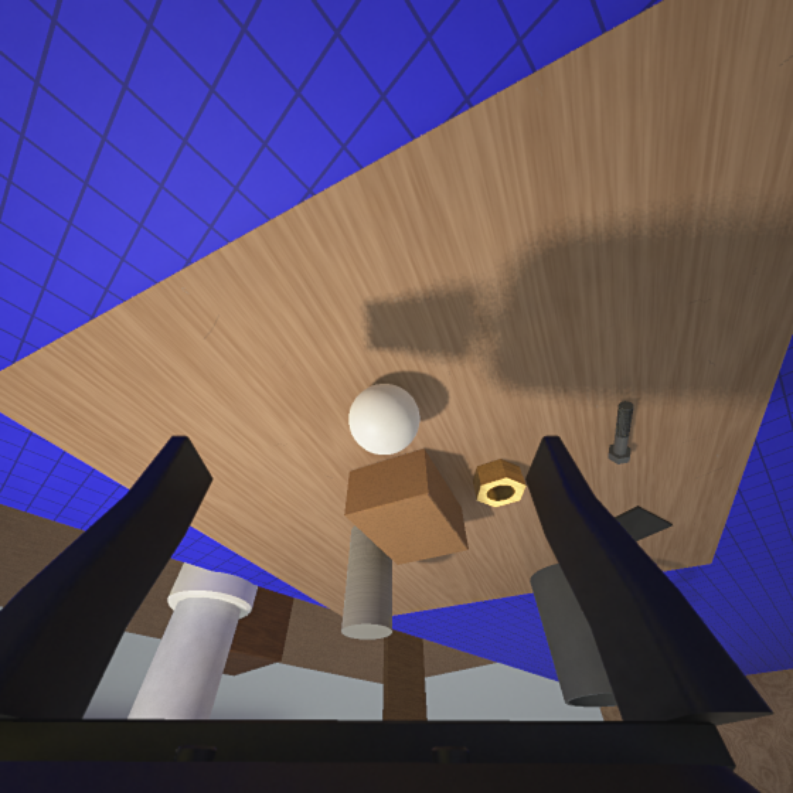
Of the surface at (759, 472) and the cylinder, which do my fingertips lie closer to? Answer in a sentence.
The jaws are nearer to one of the surface at (759, 472) and the cylinder, namely the cylinder.
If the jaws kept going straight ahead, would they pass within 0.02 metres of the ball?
no
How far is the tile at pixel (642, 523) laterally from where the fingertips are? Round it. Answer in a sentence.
The lateral offset of the tile at pixel (642, 523) from the gripper fingertips is 0.23 metres right.
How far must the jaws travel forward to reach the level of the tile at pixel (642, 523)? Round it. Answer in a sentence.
To be level with the tile at pixel (642, 523), the gripper must still advance 0.09 metres.
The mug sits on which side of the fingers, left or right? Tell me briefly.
Measured against the claw, the mug lies right.
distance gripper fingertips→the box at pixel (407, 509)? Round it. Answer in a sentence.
The distance separating the box at pixel (407, 509) from the fingertips is 0.12 metres.
